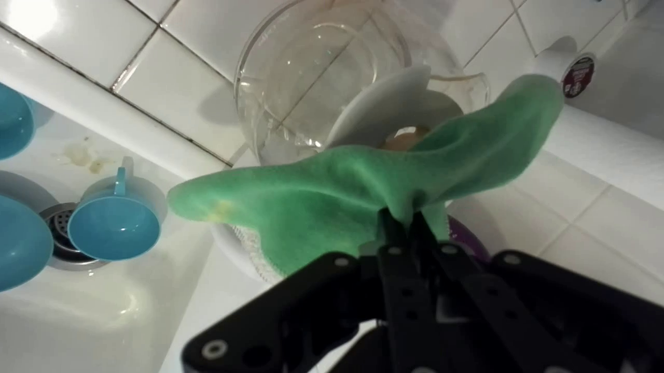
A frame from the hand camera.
Compare the spot at pixel x=339, y=18 with the green towel at x=312, y=200: which one is closer to the camera?
the green towel at x=312, y=200
how far apart the green towel at x=312, y=200 and the spot at pixel x=339, y=18
184 millimeters
Which one is deeper in the image, the spot at pixel x=185, y=90 or the spot at pixel x=371, y=176?
the spot at pixel x=185, y=90
Give me the depth of the spot at pixel x=91, y=333.
549 millimeters
What is the Euclidean distance between the spot at pixel x=638, y=81 and the spot at pixel x=371, y=176?
418 millimeters
In terms of depth, which comes first from the camera: the spot at pixel x=324, y=94 or the spot at pixel x=218, y=18?
the spot at pixel x=218, y=18
